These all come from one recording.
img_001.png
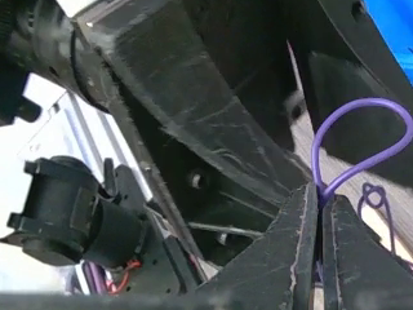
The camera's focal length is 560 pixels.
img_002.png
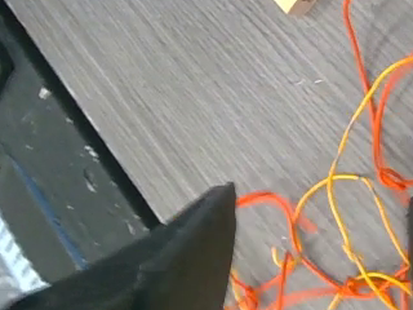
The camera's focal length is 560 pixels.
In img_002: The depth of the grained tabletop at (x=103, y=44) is 336 mm.
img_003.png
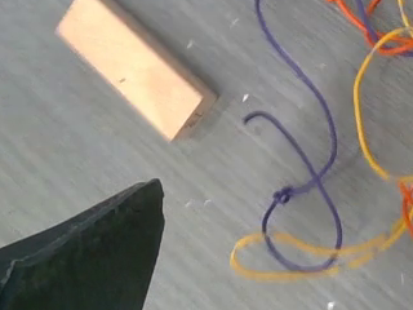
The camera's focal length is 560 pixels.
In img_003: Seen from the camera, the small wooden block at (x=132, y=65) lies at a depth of 248 mm.
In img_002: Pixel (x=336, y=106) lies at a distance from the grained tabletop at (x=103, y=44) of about 156 mm.
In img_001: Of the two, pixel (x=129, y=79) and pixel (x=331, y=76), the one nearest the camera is pixel (x=129, y=79).
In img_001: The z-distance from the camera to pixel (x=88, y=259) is 582 mm.
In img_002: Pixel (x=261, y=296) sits 277 mm from the camera.
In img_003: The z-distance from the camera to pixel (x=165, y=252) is 267 mm.
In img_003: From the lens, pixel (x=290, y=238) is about 237 mm away.
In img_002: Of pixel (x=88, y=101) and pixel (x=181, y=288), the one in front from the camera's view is pixel (x=181, y=288).
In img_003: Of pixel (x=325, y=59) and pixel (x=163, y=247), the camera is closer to pixel (x=325, y=59).
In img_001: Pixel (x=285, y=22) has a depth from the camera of 185 mm.
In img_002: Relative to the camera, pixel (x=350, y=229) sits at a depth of 238 mm.
